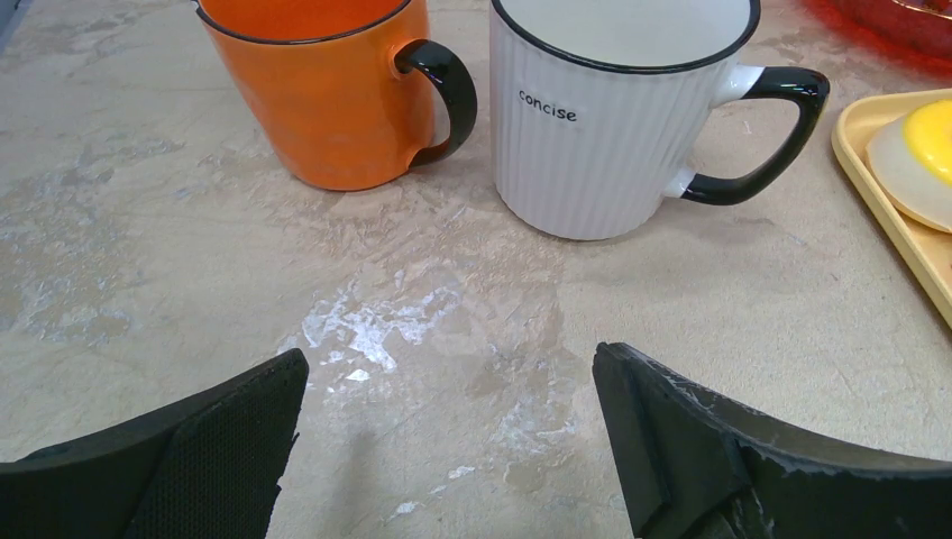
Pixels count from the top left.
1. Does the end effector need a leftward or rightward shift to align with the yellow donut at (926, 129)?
Right.
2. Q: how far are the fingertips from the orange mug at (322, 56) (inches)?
4.5 inches.
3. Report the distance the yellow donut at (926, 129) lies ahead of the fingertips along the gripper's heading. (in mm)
109 millimetres.
